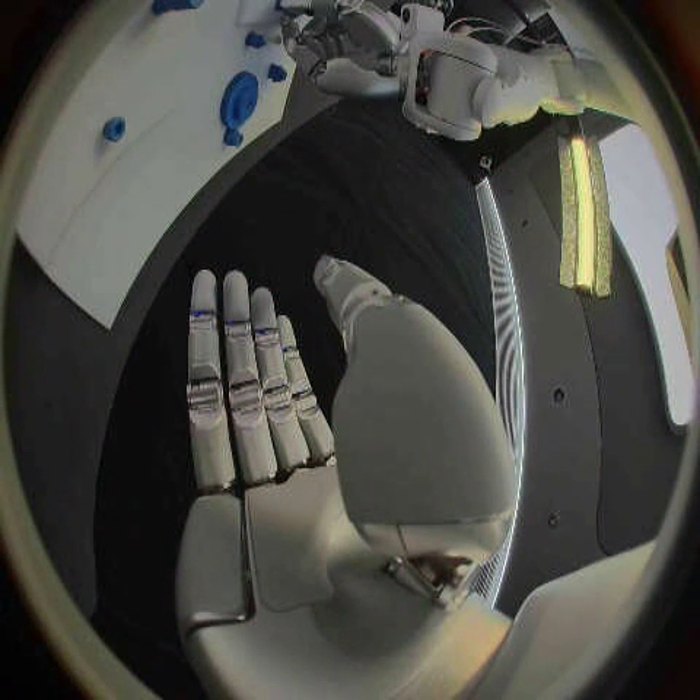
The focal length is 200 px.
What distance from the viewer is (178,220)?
0.175 metres

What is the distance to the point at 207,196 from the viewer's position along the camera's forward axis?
20.9 centimetres

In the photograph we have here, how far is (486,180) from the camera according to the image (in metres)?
1.896
